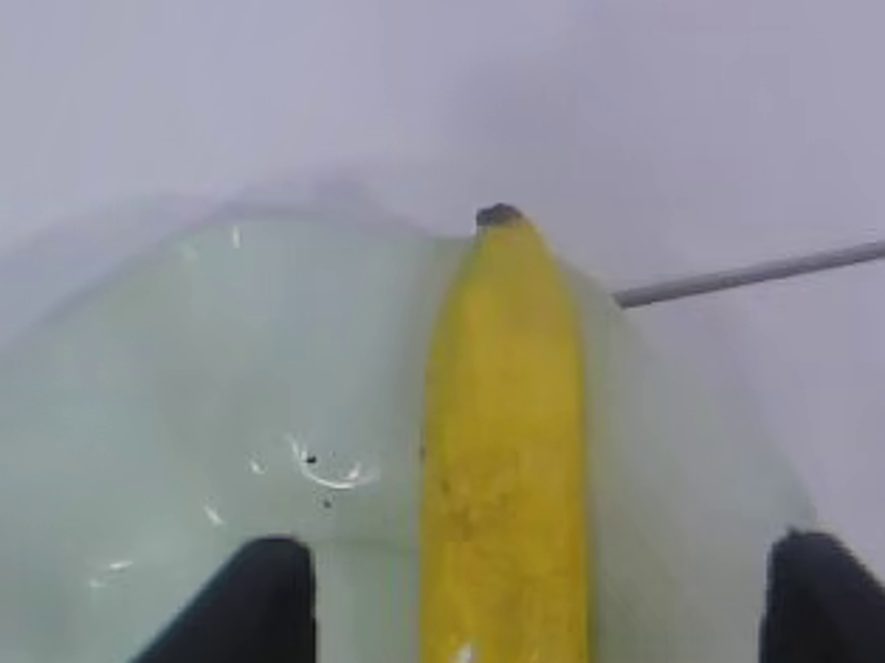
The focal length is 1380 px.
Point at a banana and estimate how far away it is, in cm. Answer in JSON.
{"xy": [520, 596], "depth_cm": 29.8}
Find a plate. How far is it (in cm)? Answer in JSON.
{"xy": [69, 596], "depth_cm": 31.7}
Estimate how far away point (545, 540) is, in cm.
30.1
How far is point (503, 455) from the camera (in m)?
0.300
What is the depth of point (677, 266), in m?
0.379
